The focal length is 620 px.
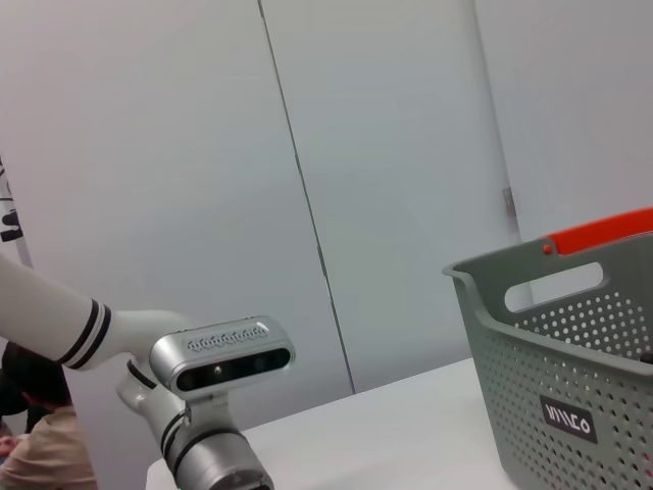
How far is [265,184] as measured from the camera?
2.941 feet

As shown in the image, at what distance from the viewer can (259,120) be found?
88.7 centimetres

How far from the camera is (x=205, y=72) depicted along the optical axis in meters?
0.870

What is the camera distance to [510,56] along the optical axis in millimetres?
851

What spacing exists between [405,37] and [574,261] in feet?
1.466

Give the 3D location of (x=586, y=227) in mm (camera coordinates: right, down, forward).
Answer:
(252, -20, 619)

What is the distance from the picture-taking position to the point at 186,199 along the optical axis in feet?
2.898

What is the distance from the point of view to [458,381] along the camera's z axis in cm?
81.4

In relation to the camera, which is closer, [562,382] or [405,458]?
[562,382]

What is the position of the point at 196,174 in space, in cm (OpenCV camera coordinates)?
(-19.4, -10.5, 88.2)

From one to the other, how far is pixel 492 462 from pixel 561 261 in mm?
205

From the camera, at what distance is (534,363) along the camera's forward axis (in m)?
0.448

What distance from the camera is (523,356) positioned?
0.459 metres

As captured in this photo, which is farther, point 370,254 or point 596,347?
point 370,254

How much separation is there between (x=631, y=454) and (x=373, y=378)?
0.587 metres

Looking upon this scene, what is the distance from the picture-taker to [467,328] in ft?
1.805

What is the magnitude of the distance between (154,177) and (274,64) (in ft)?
0.764

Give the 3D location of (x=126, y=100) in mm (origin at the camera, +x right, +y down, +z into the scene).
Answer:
(-285, -203, 860)

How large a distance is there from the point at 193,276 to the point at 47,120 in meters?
0.287

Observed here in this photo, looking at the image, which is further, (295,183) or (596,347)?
(295,183)

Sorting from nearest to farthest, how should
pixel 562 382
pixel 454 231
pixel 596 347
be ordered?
pixel 562 382
pixel 596 347
pixel 454 231

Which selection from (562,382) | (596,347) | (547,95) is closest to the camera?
(562,382)

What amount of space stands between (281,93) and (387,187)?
20.5 cm
